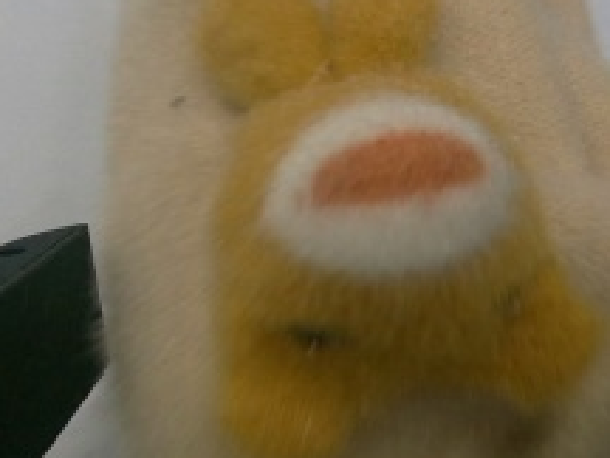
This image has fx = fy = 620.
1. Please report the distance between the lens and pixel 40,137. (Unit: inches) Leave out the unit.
5.3
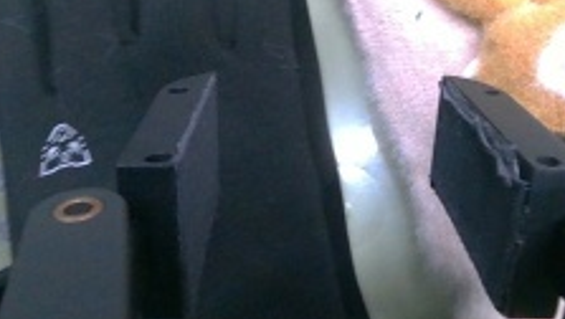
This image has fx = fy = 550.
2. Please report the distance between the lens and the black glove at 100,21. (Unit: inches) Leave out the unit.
5.9
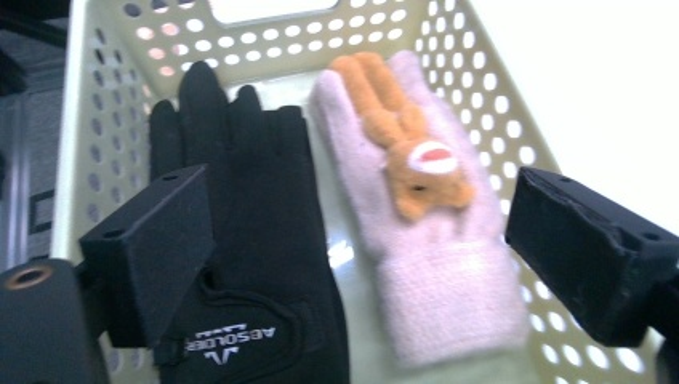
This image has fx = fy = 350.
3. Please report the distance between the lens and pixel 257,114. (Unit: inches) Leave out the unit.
8.2
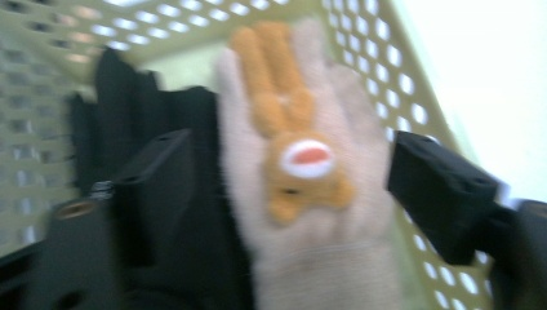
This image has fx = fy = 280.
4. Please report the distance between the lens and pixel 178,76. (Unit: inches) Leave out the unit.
8.1
